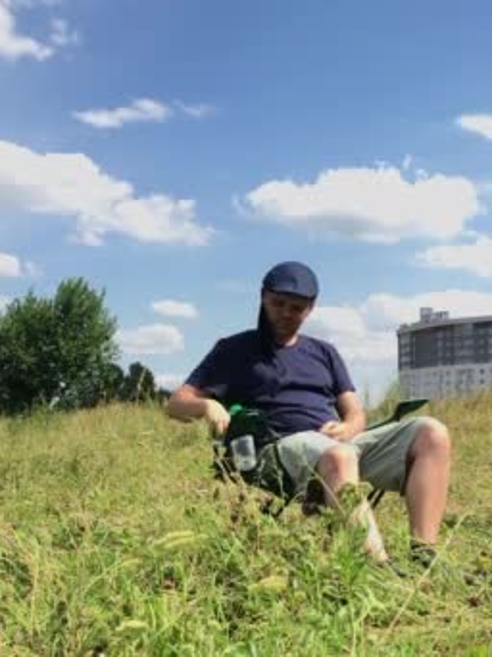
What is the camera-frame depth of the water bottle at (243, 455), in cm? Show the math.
Edge pixels: (243, 435), (243, 472)
Physical span across the line of sight ≈ 11.8 cm
Span in pixels = 472 - 435 = 37 px
Focal length ≈ 970 px
Distance from the camera = focal length × physical span / span in pixels = 970 × 11.8 / 37 = 309.4 cm
